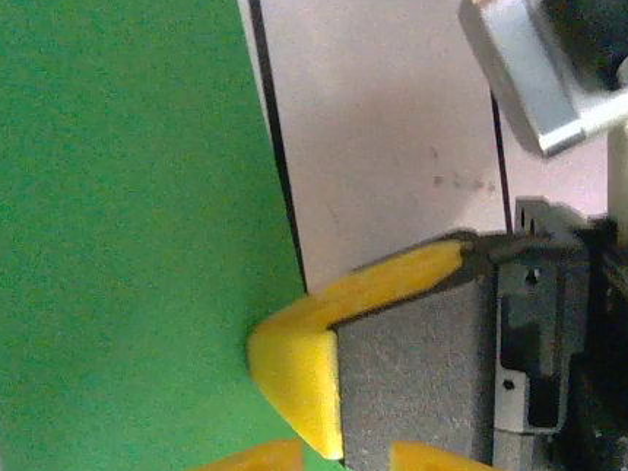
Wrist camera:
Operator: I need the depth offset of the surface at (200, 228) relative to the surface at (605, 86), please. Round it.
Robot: 5 centimetres behind.
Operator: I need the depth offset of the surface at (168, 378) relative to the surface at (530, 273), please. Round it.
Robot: 3 centimetres behind.
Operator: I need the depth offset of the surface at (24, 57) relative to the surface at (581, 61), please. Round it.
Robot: 2 centimetres behind.
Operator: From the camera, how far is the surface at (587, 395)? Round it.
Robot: About 11 centimetres from the camera.
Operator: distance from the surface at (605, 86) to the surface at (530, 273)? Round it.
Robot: Just about 4 centimetres.
